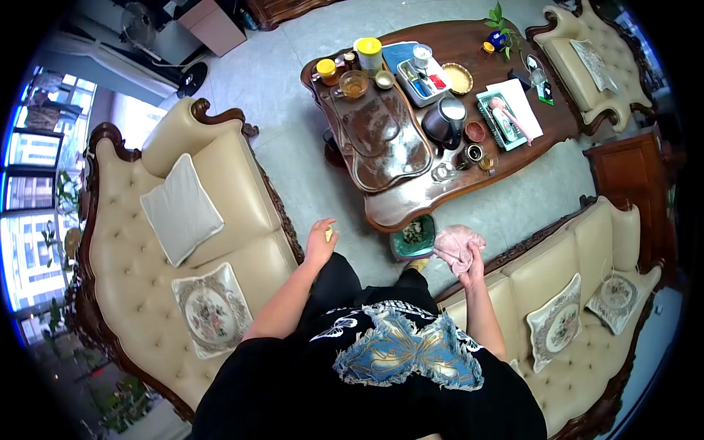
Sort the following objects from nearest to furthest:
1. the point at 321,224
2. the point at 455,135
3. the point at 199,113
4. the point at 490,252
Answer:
the point at 321,224 < the point at 455,135 < the point at 199,113 < the point at 490,252

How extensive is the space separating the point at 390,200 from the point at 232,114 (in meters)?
0.944

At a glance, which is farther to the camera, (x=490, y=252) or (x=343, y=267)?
(x=490, y=252)

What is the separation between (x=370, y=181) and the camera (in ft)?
2.660

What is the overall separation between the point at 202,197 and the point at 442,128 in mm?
1069

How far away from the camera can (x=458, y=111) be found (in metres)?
0.630

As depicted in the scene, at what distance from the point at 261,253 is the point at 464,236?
2.696 ft

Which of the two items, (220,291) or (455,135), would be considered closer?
(455,135)

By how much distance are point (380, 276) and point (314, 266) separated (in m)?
0.920

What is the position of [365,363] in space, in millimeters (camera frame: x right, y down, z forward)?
(19, 150, 198)

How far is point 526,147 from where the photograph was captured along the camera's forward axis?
29.26 inches

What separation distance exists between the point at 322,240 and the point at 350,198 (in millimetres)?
817

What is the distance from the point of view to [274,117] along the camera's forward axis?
1.398 meters

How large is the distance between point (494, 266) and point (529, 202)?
0.589 metres

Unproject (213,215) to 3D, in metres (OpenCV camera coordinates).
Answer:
(-0.627, -0.011, 0.915)

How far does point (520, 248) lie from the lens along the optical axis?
3.459ft

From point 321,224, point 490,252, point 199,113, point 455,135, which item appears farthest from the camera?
point 490,252

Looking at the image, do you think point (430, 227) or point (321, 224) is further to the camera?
point (430, 227)

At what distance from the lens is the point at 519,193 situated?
121.1 centimetres

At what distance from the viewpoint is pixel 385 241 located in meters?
1.366

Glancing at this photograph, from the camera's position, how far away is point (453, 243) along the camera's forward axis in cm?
57.6

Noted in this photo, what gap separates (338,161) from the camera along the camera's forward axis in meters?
1.184

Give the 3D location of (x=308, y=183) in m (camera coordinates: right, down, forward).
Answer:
(-0.249, -0.220, 1.403)
